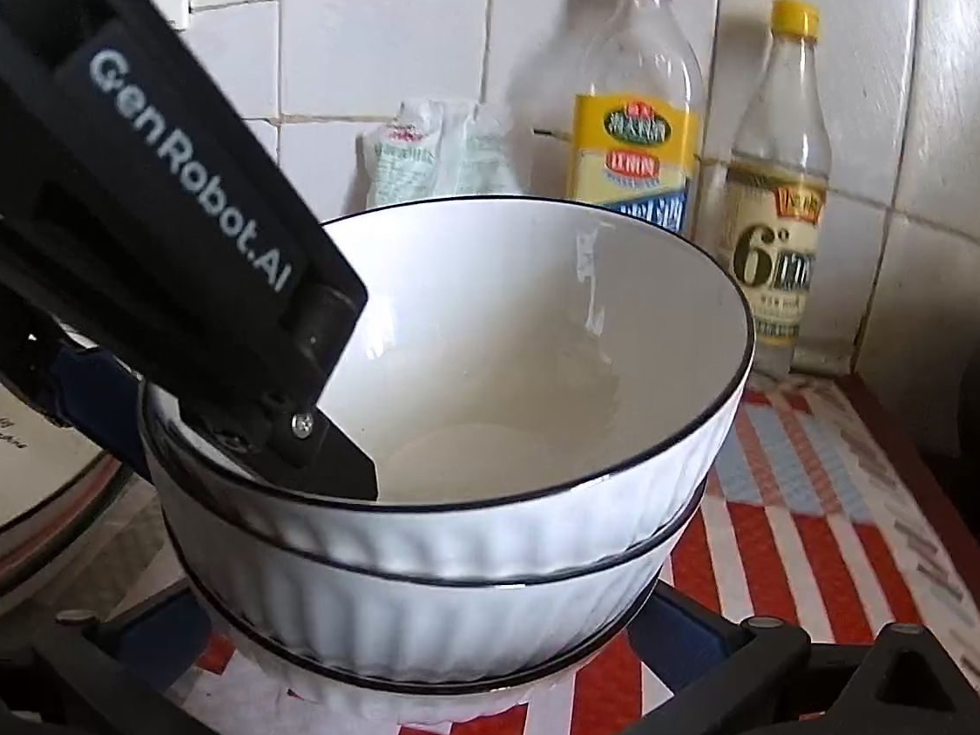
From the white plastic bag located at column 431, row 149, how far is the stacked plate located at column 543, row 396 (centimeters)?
approximately 30.0 cm
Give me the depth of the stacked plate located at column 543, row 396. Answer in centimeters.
approximately 16.3 cm
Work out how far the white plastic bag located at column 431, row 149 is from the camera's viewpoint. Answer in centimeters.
approximately 40.2 cm
